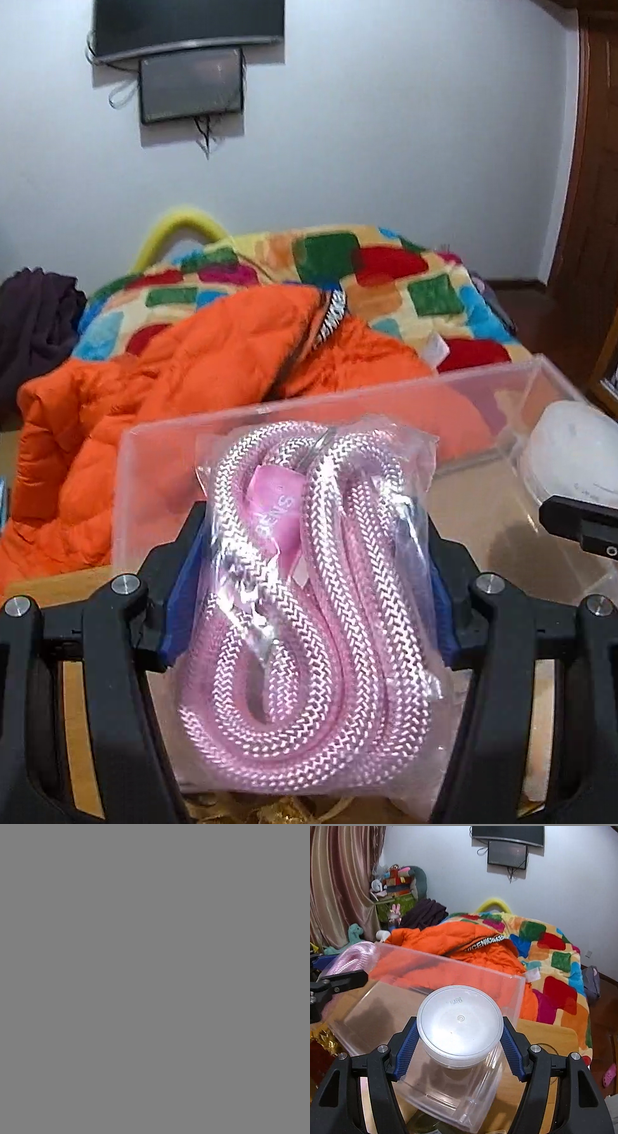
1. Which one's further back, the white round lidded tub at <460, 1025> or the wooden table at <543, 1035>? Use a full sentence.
Measured from the camera, the farther of the white round lidded tub at <460, 1025> and the wooden table at <543, 1035> is the wooden table.
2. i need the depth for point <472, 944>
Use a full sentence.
In camera coordinates, point <472, 944> has a depth of 33.2 centimeters.
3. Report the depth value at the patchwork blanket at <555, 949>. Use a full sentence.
Relative to the camera, the patchwork blanket at <555, 949> sits at a depth of 58.1 centimeters.
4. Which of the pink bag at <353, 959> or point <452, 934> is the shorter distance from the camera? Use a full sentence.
In this photo, of the pink bag at <353, 959> and point <452, 934>, the one closer to the camera is the pink bag at <353, 959>.
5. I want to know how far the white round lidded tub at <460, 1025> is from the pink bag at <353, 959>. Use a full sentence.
As the crow flies, the white round lidded tub at <460, 1025> to the pink bag at <353, 959> is 12.5 centimeters.
